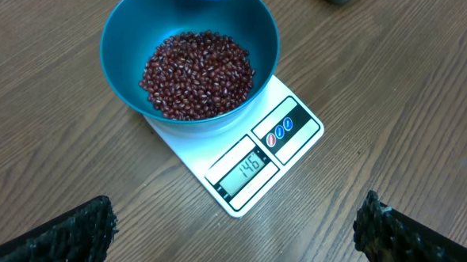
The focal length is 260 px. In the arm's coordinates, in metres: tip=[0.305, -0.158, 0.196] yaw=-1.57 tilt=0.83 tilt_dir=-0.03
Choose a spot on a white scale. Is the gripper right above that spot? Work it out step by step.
White scale: pixel (238, 160)
Where the gripper would land: (233, 217)
Offset right in the image ≈ 0.004 m
Offset up in the image ≈ 0.060 m
Image right, in the arm's axes = (cos(yaw), sin(yaw)) = (cos(-1.57), sin(-1.57)) = (0.001, -1.000)
Image up, in the arm's axes = (-sin(yaw), cos(yaw)) = (1.000, 0.001)
Move = offset right * image right + offset up * image up = 0.004 * (0.001, -1.000) + 0.060 * (1.000, 0.001) = (0.060, -0.004) m
Goal = tip + move = (0.305, -0.158) + (0.060, -0.004) = (0.365, -0.162) m
Distance to move = sqrt(0.060^2 + (-0.004)^2) = 0.060 m
Lined up (within 0.02 m)? 0.060 >= 0.02, so no
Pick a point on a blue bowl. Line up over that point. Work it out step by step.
Blue bowl: pixel (157, 13)
Where the gripper would land: (233, 217)
Offset right in the image ≈ -0.090 m
Offset up in the image ≈ 0.212 m
Image right, in the arm's axes = (cos(yaw), sin(yaw)) = (cos(-1.57), sin(-1.57)) = (0.001, -1.000)
Image up, in the arm's axes = (-sin(yaw), cos(yaw)) = (1.000, 0.001)
Move = offset right * image right + offset up * image up = -0.090 * (0.001, -1.000) + 0.212 * (1.000, 0.001) = (0.212, 0.090) m
Goal = tip + move = (0.305, -0.158) + (0.212, 0.090) = (0.517, -0.068) m
Distance to move = sqrt(0.212^2 + 0.090^2) = 0.230 m
Lined up to begin with (within 0.02 m)? 0.230 >= 0.02, so no
